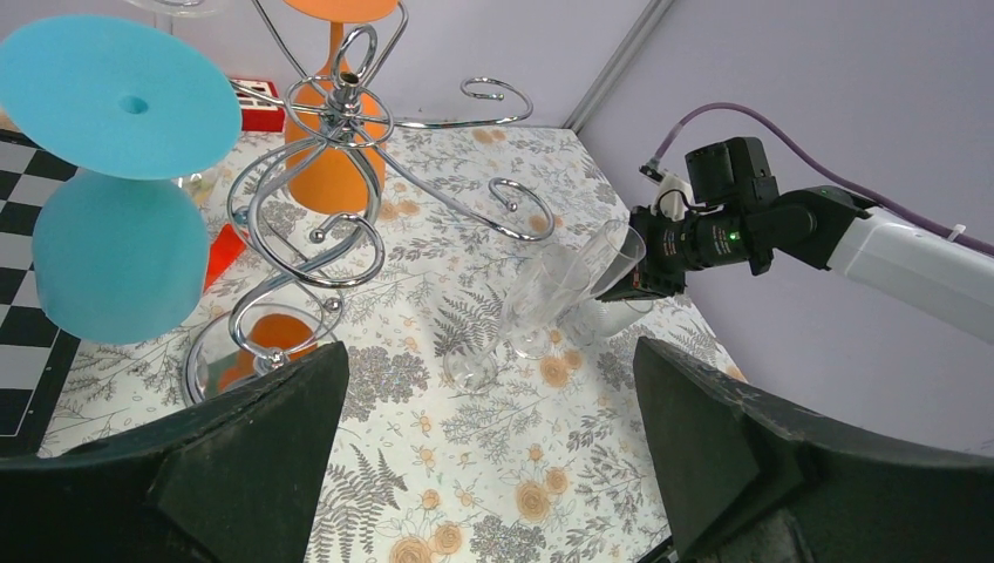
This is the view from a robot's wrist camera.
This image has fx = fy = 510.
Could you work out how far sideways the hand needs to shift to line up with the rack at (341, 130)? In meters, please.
About 0.083 meters to the left.
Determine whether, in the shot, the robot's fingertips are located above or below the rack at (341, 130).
The robot's fingertips appear below the rack at (341, 130) in the shot.
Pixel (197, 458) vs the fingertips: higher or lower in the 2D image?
In the 2D image, pixel (197, 458) appears lower than the fingertips.
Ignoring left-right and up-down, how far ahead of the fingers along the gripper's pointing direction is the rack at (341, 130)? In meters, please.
0.156 meters from the fingertips.
